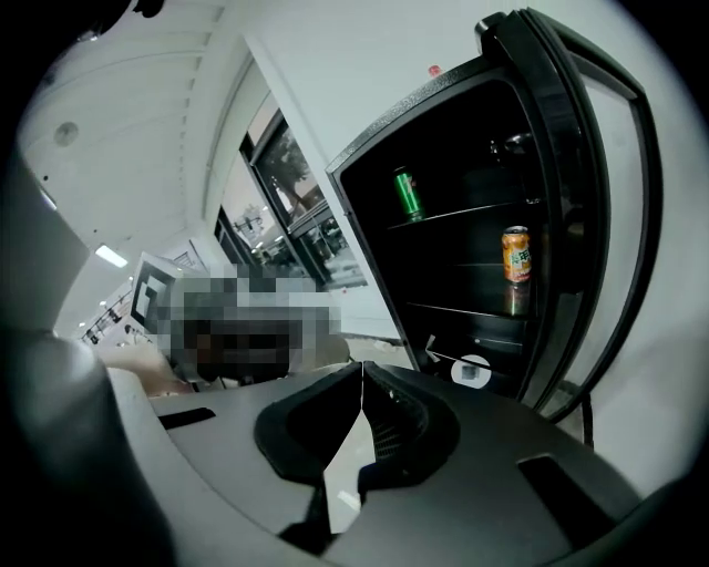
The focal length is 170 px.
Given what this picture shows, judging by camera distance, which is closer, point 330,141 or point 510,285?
point 510,285

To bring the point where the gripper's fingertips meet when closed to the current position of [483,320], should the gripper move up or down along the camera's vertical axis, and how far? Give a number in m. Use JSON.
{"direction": "down", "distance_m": 0.083}

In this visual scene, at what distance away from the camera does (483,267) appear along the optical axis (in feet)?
1.438

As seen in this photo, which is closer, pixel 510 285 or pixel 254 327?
pixel 254 327

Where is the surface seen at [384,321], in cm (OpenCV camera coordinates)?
(14.1, 24.1, 107.8)

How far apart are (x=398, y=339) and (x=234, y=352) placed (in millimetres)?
1110

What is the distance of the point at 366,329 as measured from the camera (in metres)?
1.242

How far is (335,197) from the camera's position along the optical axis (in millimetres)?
738

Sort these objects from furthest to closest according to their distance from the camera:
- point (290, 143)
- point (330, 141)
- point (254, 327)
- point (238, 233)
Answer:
1. point (238, 233)
2. point (290, 143)
3. point (330, 141)
4. point (254, 327)

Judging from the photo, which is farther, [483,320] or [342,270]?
[342,270]

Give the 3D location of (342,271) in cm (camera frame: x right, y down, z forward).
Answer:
(-19.5, -12.4, 158.0)

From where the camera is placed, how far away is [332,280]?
1.744m

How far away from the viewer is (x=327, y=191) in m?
0.743

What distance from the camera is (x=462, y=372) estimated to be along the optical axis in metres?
0.552

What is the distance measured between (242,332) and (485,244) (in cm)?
53.9

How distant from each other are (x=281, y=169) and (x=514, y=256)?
1.597 meters

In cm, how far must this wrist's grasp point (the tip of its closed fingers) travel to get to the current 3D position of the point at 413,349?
44.3

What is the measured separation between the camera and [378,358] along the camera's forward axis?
3.832 feet

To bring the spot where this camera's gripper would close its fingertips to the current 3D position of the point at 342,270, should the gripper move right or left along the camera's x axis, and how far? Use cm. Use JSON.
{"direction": "left", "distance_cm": 18.7}

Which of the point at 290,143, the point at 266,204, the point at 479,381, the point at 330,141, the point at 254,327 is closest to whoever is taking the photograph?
the point at 254,327

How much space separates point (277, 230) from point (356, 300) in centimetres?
118.0

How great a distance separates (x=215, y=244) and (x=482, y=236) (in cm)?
431.1

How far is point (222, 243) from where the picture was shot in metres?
2.785

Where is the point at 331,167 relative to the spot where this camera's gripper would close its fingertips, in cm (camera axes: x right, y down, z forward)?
(-5.8, -29.3, 19.4)

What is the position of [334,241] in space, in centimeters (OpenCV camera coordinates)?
(-25.3, -37.1, 140.8)

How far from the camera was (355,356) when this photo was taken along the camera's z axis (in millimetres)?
1282

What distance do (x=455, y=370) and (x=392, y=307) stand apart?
0.430 metres
